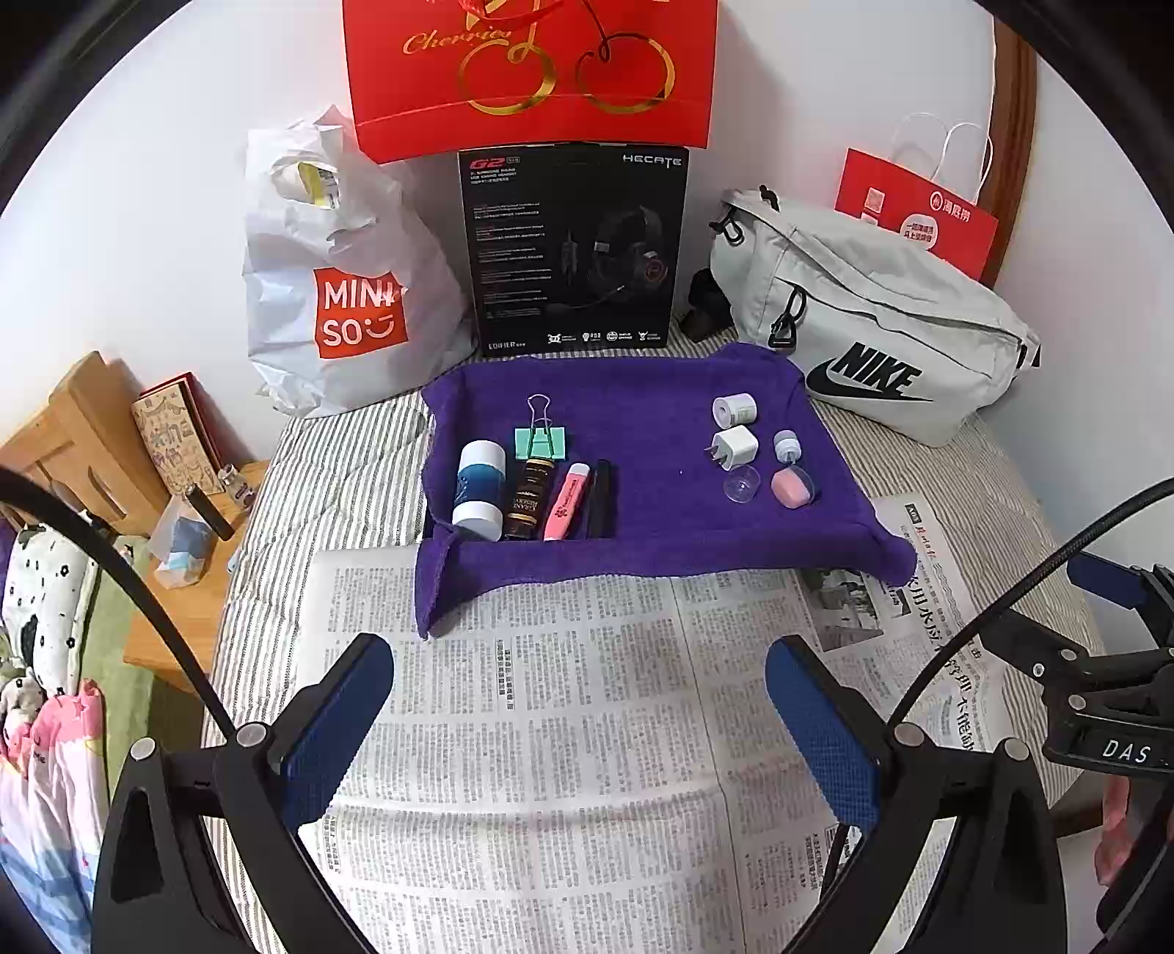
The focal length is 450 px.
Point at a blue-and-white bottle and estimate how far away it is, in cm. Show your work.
Location: (479, 487)
Edge pixels: (457, 486), (503, 492)
Size in the image = √((503 − 457)² + (492 − 486)²) = 46 px
True size ≈ 3.4 cm
Depth = focal length × true size ÷ size in the image = 450 × 3.4 ÷ 46 = 33.3 cm
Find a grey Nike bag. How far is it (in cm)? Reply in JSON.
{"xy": [880, 323], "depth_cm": 34.5}
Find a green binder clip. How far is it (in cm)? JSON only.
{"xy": [541, 438], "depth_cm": 36.5}
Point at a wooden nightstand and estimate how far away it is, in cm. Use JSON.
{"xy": [218, 577], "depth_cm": 48.7}
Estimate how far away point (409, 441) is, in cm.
39.6
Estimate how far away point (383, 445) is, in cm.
39.4
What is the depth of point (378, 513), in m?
0.35
